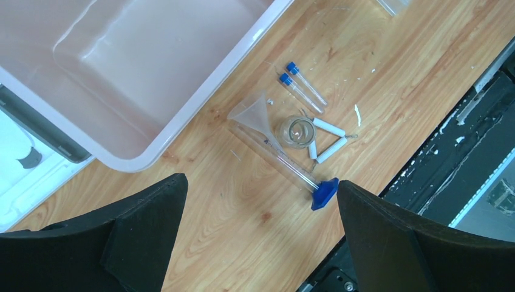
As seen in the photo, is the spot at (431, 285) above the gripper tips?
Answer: no
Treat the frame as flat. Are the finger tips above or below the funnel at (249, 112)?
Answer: below
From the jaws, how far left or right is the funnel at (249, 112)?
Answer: 1.9cm left
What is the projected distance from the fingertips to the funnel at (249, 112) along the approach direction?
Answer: approx. 17.5cm
